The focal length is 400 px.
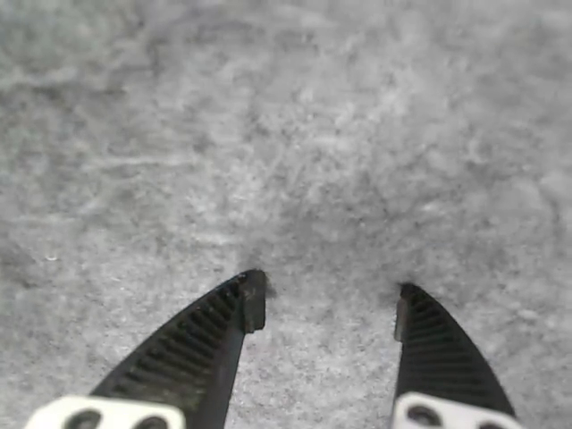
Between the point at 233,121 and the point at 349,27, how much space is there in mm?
32

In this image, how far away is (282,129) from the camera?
92 mm

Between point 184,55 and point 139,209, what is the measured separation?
0.042 m

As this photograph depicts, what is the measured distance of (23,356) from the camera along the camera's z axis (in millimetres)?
141

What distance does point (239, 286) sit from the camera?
0.110m

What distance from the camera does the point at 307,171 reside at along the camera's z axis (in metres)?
0.098

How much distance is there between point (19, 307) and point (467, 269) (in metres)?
0.136

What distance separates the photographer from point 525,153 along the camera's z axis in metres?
0.092

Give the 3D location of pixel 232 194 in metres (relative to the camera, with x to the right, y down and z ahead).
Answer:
(-0.016, -0.005, 0.102)

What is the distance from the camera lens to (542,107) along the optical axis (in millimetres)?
87

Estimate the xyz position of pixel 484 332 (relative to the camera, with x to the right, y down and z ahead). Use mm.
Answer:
(59, 36, 125)

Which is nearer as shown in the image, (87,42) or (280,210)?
(87,42)

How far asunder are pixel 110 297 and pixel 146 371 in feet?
0.155

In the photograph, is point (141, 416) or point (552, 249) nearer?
point (141, 416)

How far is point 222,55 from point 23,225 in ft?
0.240

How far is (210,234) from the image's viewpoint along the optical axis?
109 millimetres

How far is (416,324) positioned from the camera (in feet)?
0.333

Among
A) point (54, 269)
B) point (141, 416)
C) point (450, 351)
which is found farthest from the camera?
point (54, 269)

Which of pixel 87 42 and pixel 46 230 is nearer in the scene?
pixel 87 42

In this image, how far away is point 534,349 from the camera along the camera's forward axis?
128 mm

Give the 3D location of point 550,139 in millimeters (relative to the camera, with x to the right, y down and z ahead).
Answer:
(57, -17, 91)

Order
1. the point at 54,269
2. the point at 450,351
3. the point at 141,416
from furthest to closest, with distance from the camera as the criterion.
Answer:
the point at 54,269
the point at 450,351
the point at 141,416

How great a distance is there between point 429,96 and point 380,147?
0.59 inches
